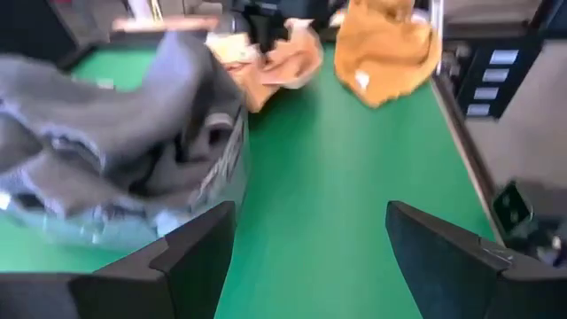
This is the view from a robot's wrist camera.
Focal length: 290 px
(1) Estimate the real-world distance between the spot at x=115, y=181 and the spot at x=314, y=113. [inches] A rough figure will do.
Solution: 12 inches.
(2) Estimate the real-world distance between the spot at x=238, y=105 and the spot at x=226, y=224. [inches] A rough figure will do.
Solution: 9 inches.
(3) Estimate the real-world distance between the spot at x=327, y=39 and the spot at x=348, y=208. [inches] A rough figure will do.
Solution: 16 inches.
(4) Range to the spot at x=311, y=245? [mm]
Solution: 298 millimeters.
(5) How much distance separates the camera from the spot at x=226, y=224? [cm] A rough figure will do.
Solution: 9 centimeters.
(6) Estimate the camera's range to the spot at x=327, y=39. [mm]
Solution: 599 millimeters.
